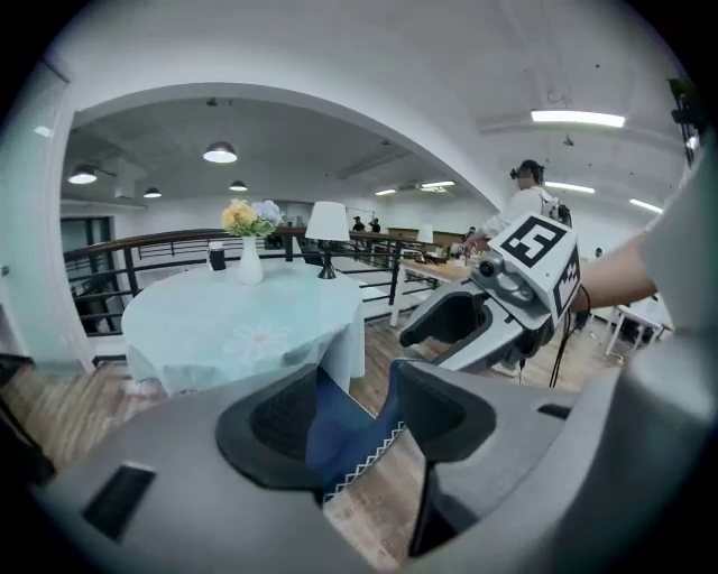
Can you tell how far the spot at pixel <279, 232> is from the camera in centimetres?
Approximately 125 centimeters.

Can you tell how far the spot at pixel <212, 371> is from the camera in centimetres?
Approximately 25 centimeters.

Can you tell how far the spot at pixel <438, 264> is from the camera in centimetres?
Approximately 166 centimeters.

Can you tell how far the spot at pixel <324, 235> is from the camera in centimetres?
Approximately 74 centimeters.

Can you tell how far the spot at pixel <340, 287> is from the camera in centimetres?
Approximately 73 centimeters.

Can you tell how far the spot at pixel <274, 326> is from the camera in centimetres?
Approximately 39 centimeters.

Give me the range from the camera to the spot at pixel <329, 222>. [centimetres]
Approximately 74 centimeters.

I need the actual distance from the spot at pixel <324, 235> to the spot at pixel <329, 222>, not the on-screen one. [centimetres]
Approximately 7 centimeters.

